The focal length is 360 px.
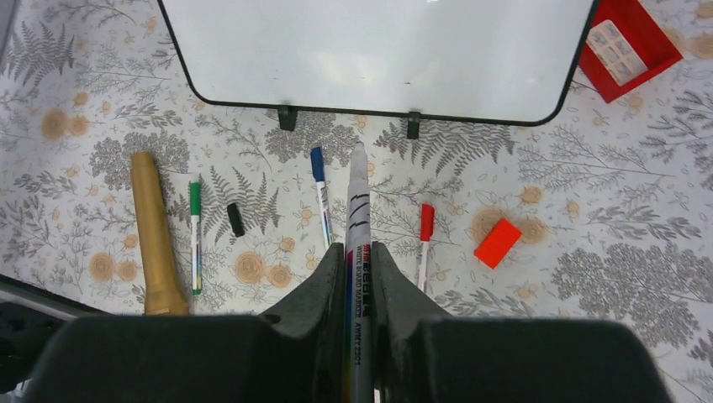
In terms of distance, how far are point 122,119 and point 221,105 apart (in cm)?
16.3

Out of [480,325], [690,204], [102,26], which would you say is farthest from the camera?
[102,26]

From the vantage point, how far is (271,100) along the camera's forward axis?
1.406ft

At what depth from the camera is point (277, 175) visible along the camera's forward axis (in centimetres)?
45.2

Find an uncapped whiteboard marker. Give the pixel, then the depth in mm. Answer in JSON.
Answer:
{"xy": [359, 197], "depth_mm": 139}

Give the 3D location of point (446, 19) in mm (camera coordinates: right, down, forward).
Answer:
(78, -169, 329)

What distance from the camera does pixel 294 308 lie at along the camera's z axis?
7.9cm

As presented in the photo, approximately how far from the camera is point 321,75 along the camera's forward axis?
0.394 metres

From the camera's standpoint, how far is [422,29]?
33.9cm

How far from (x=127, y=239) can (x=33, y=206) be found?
164 millimetres

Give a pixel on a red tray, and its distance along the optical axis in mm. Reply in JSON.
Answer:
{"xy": [631, 42], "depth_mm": 388}

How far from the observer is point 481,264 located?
0.403 metres

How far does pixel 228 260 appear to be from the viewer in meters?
0.456

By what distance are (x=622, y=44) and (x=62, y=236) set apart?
29.17 inches

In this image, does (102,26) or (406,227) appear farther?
(102,26)

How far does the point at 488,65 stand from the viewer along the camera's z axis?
1.139 ft

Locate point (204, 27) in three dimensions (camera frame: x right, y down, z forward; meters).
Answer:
(-0.166, -0.191, 0.385)

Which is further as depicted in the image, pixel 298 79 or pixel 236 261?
pixel 236 261

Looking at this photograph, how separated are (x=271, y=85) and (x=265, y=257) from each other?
20.5 cm
